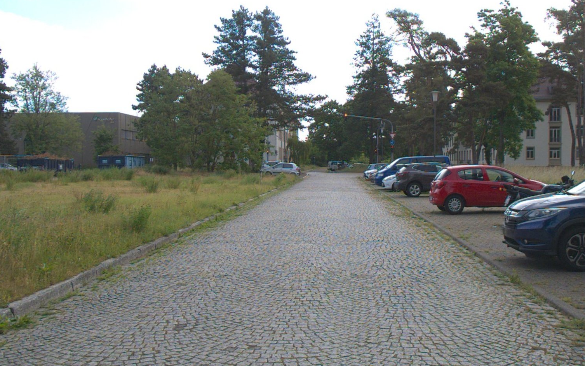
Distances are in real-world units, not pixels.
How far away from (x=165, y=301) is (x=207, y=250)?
13.3ft

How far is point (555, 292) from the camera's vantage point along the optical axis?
7.83 meters

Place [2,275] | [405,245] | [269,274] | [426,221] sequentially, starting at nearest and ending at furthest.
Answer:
[2,275] → [269,274] → [405,245] → [426,221]

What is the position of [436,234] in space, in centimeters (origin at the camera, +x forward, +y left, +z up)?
(1391, -320, -108)

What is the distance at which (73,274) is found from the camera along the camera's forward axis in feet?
28.6

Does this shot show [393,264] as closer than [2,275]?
No

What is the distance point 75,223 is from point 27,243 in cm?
281

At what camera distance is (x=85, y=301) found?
24.6ft

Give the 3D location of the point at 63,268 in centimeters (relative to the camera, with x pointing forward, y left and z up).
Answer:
(849, 309, -110)

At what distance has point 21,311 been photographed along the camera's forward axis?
22.8 ft

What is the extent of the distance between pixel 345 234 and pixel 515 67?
62804 mm

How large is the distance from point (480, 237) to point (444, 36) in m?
52.7

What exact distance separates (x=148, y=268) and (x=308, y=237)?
431cm

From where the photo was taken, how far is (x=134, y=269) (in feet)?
31.8

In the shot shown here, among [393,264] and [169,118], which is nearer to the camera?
[393,264]

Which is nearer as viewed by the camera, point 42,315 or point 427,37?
point 42,315

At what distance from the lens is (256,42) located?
78.7 metres

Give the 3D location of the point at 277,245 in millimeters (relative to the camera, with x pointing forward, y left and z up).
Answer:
(11607, 271, -1097)

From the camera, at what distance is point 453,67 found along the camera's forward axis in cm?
5980

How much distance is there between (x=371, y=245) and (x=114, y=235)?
4683 millimetres

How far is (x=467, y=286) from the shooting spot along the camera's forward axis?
7.97m

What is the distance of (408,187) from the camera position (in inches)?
1179

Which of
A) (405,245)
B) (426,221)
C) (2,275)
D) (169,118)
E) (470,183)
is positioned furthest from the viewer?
(169,118)
